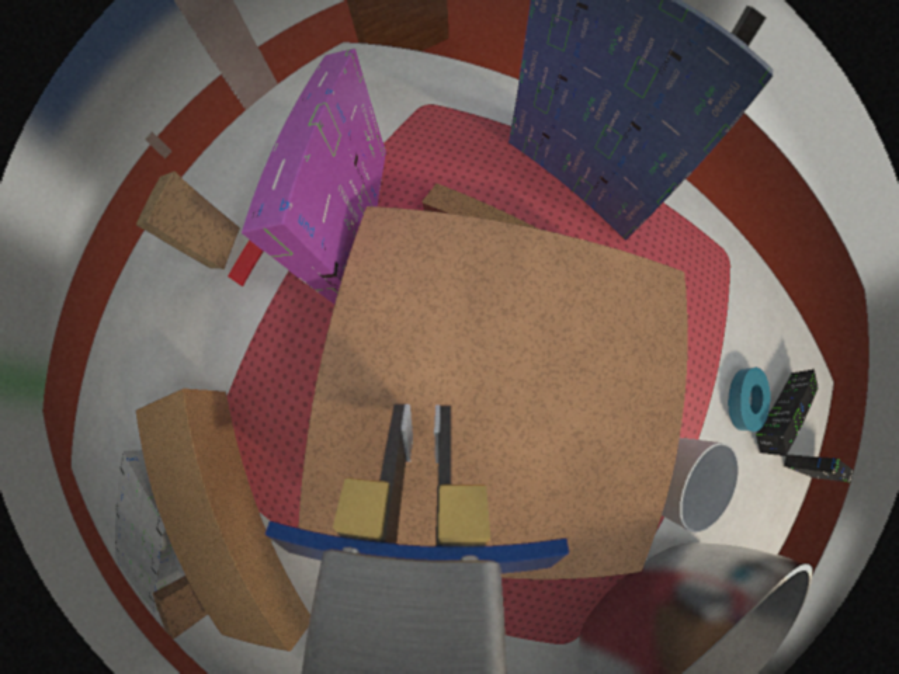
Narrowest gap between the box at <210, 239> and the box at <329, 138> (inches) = 5.5
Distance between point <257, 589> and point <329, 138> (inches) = 13.3
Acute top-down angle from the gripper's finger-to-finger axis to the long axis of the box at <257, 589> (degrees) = 71
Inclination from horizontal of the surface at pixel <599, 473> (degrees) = 0
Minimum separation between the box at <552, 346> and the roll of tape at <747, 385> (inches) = 5.5
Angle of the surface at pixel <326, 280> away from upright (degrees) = 0
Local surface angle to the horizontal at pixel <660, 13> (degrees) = 90
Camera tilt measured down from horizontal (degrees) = 79
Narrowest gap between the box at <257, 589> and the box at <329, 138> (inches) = 5.6
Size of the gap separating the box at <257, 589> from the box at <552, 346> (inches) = 3.8
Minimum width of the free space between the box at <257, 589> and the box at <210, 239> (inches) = 5.1
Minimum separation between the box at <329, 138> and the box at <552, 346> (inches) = 0.3
